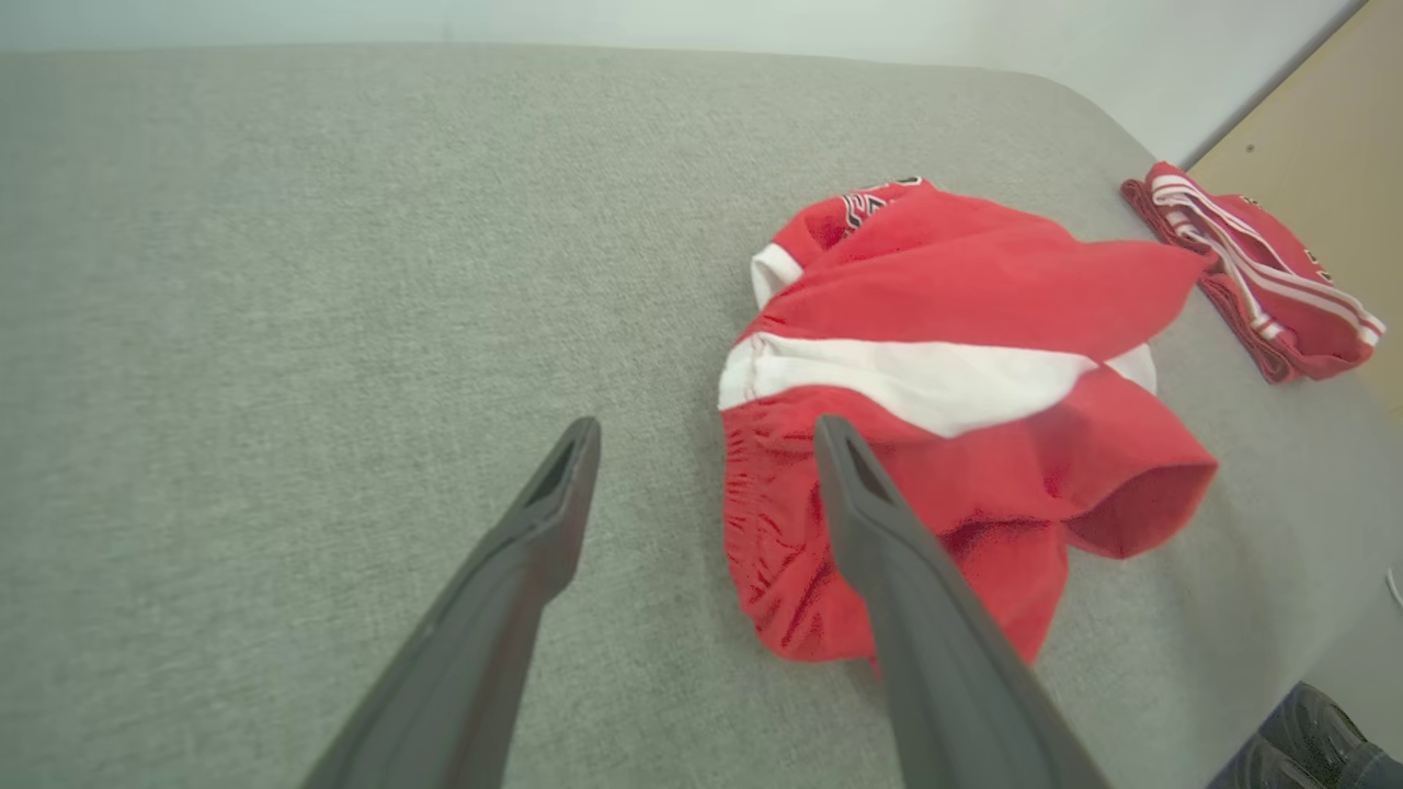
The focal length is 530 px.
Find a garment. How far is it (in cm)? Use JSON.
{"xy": [965, 406], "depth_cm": 15.2}
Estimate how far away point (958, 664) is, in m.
0.062
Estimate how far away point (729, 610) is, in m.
0.167
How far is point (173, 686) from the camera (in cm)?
12.1
